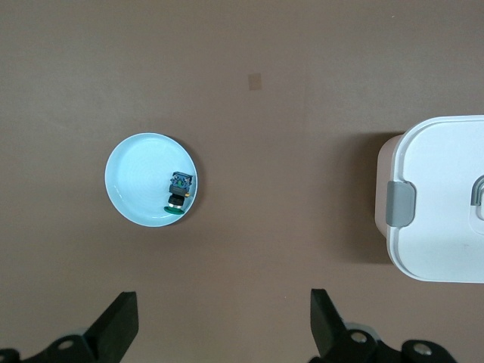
Relative to my fingers, the component @ (179, 193) is on my left.
The component @ (179, 193) lies ahead of the gripper tips, along the gripper axis, by 39 centimeters.
